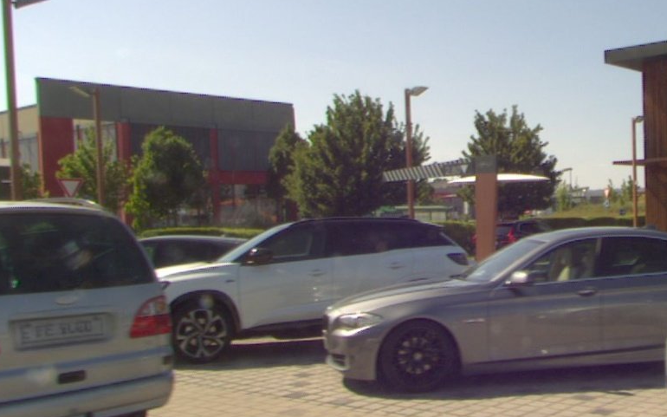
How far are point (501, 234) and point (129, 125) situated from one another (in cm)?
4742

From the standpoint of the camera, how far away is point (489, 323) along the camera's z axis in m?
7.74

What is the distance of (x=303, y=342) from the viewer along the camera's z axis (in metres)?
11.7

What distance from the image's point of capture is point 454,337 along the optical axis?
797 cm

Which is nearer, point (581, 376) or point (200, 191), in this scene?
point (581, 376)

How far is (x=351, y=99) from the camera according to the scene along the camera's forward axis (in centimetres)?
3362

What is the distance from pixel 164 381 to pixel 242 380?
3.12 meters

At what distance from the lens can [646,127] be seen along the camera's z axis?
40.8 meters

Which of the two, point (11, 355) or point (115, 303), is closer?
point (11, 355)

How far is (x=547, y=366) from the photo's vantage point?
773 cm

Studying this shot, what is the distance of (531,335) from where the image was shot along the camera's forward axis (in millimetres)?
7735

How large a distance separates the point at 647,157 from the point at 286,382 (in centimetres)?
3622

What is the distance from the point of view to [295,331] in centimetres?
1046

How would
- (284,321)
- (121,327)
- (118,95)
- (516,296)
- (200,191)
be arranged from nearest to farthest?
(121,327) → (516,296) → (284,321) → (118,95) → (200,191)

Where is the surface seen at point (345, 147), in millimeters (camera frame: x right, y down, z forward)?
(521, -2175, 32477)

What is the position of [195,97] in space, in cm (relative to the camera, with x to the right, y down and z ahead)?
(-1109, -877, 7360)

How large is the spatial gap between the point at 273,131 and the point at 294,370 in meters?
70.2

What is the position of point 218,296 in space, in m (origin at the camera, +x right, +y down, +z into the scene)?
(-1.30, 0.99, 10.23)

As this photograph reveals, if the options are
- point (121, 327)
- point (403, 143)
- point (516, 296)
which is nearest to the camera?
point (121, 327)

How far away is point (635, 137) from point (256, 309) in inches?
1230

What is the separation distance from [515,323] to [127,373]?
3616 millimetres

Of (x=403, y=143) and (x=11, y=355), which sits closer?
(x=11, y=355)

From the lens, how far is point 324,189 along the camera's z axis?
3271cm
